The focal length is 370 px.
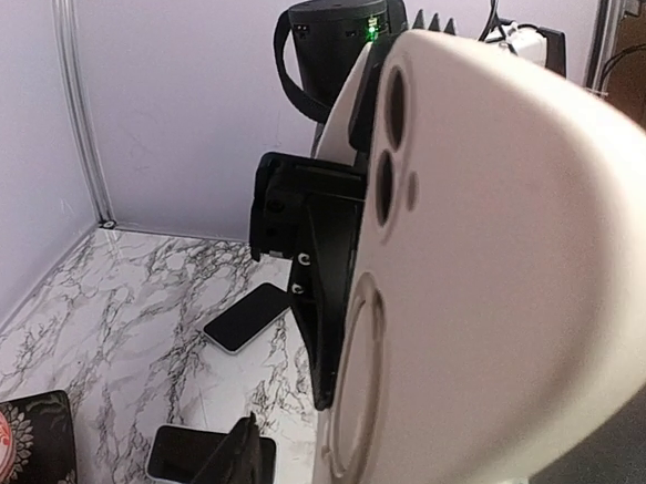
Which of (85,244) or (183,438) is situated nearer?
(183,438)

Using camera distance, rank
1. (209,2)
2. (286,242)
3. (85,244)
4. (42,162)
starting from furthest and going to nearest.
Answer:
(85,244) → (42,162) → (209,2) → (286,242)

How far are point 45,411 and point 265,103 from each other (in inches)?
24.09

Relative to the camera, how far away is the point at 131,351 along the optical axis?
1.604 feet

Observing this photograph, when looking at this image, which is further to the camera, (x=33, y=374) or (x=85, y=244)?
(x=85, y=244)

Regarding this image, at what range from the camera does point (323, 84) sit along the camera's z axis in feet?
0.64

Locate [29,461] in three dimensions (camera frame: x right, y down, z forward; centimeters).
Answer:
(-36.7, 27.6, 31.2)

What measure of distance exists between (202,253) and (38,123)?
440mm

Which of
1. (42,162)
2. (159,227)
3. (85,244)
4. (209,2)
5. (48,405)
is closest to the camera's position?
(48,405)

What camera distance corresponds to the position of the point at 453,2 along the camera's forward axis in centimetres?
49.9

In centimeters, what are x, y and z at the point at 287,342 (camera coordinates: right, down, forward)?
(-5.1, 14.5, 52.3)

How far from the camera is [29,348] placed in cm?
46.6

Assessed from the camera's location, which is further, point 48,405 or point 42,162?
point 42,162

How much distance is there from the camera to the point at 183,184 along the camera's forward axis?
2.476 ft

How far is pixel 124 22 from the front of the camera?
573mm

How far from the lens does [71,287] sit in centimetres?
59.0

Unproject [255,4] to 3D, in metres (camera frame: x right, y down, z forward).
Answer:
(-0.115, -0.404, 0.544)

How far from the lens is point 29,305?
0.54 metres

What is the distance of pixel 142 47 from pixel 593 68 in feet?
2.75

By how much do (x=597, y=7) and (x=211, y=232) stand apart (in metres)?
0.90

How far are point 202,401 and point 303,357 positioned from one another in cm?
15.2

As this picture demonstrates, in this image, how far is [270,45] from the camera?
22.99 inches

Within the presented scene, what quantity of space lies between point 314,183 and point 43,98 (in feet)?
2.44
